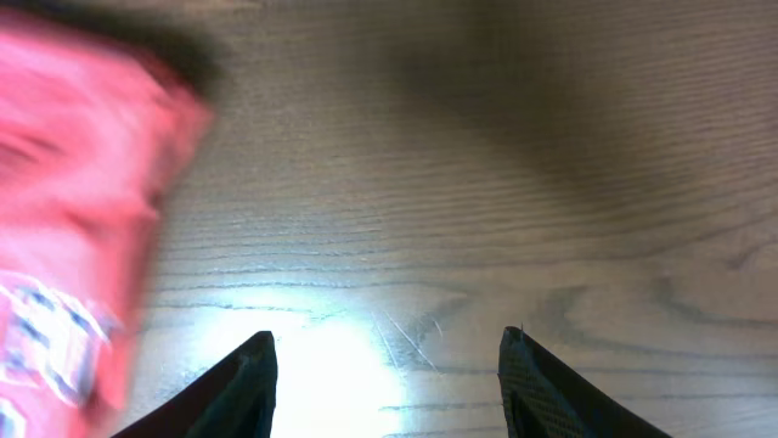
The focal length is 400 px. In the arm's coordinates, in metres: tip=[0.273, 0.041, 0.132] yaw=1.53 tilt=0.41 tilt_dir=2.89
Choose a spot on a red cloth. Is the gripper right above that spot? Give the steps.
Red cloth: at (103, 121)
Where the gripper would land: (365, 268)
Error right in the picture ≈ -0.141 m
Error up in the picture ≈ 0.082 m
Picture right, in the arm's axes = (cos(yaw), sin(yaw)) = (cos(1.53), sin(1.53)) = (0.041, 0.999)
Picture up, in the arm's axes = (-sin(yaw), cos(yaw)) = (-0.999, 0.041)
Move = error right × picture right + error up × picture up = -0.141 × (0.041, 0.999) + 0.082 × (-0.999, 0.041) = (-0.088, -0.137) m
Target = tip + move = (0.273, 0.041) + (-0.088, -0.137) = (0.185, -0.096) m
Distance to move = √((-0.088)² + (-0.137)²) = 0.163 m
Lined up (within 0.02 m)? 0.163 ≥ 0.02, so no
